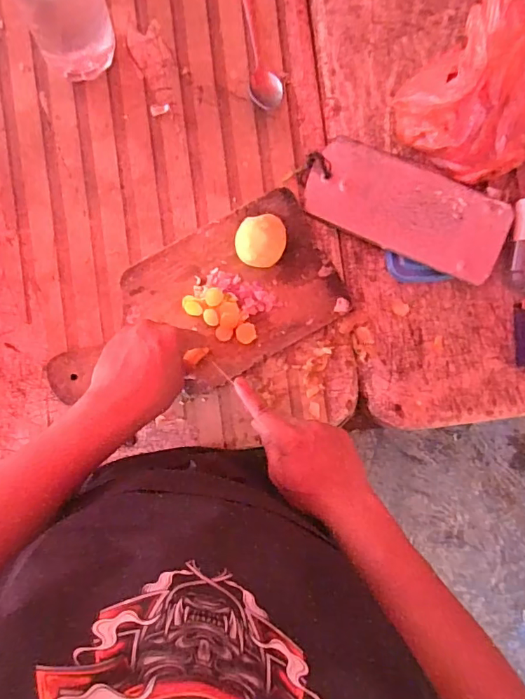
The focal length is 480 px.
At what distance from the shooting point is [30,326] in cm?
53.3

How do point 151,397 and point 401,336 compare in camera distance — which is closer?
point 151,397

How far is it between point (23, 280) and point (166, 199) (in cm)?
19.0

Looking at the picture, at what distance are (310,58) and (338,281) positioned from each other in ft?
0.89

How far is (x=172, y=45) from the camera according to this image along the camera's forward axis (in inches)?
22.71

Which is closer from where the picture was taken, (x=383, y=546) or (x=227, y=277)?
(x=383, y=546)

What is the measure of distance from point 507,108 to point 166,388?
461 mm

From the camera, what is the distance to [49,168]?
549mm

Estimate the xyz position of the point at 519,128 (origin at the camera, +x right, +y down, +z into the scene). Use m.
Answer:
(0.273, -0.234, 0.553)

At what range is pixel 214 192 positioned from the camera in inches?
22.40

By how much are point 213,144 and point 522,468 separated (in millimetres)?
1322

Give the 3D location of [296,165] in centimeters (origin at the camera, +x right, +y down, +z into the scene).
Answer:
(3.8, -21.5, 58.5)

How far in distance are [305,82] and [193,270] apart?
0.26 m

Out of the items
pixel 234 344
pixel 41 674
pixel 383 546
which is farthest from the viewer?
pixel 234 344

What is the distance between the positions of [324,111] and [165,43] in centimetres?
20.1

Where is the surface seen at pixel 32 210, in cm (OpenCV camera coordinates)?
(-26.6, -15.9, 54.4)

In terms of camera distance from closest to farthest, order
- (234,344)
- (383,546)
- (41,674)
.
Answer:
(41,674)
(383,546)
(234,344)

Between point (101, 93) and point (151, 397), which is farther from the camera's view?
point (101, 93)

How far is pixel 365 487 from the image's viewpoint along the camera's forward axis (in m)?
0.45

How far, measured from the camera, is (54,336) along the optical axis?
536 mm

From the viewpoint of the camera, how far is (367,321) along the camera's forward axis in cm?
57.9

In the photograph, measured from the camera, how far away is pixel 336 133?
23.51 inches

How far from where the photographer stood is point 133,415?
1.338 feet
